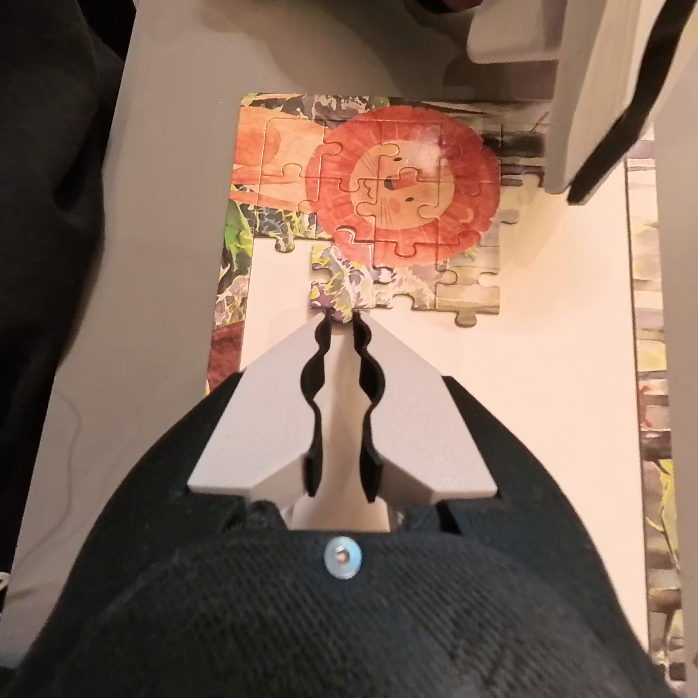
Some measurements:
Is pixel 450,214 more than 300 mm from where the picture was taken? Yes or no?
no
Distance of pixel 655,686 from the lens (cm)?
4.3 cm
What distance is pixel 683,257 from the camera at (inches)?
6.0 in
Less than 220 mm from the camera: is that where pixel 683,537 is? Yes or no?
yes
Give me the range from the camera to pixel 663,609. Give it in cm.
13.7 cm
